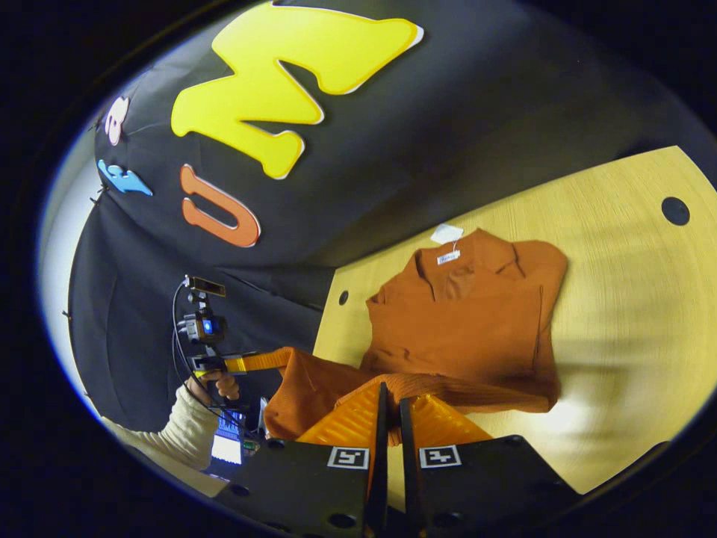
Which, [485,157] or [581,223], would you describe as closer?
[581,223]

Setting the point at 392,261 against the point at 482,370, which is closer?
the point at 482,370

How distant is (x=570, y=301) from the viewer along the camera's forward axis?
221 millimetres

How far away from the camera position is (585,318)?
192 mm

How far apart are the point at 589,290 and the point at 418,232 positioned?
0.418m

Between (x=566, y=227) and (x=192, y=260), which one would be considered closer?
(x=566, y=227)

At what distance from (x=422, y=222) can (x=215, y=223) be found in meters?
0.557

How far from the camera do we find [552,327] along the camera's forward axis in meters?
0.229

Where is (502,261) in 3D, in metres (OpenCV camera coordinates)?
(0.220, -0.015, 0.323)

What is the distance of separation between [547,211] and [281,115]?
0.480m

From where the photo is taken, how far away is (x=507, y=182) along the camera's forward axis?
360 mm

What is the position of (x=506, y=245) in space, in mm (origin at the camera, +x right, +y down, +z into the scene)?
(230, -44, 326)

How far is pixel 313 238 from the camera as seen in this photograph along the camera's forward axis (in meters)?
0.631

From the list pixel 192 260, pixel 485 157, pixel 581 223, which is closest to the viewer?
pixel 581 223

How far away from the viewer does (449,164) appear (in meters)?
0.362

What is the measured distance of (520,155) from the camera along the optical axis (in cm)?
30.0

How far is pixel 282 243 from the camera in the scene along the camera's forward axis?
0.650m

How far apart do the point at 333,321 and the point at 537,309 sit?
56.8cm

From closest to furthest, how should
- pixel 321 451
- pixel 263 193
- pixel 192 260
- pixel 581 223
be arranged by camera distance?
1. pixel 321 451
2. pixel 581 223
3. pixel 263 193
4. pixel 192 260

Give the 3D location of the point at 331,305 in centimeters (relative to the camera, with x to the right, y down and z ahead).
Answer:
(-8.9, 13.3, 76.1)

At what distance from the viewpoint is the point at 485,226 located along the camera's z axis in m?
0.420

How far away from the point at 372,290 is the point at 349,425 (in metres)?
0.539

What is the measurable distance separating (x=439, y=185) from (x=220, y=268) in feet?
2.316
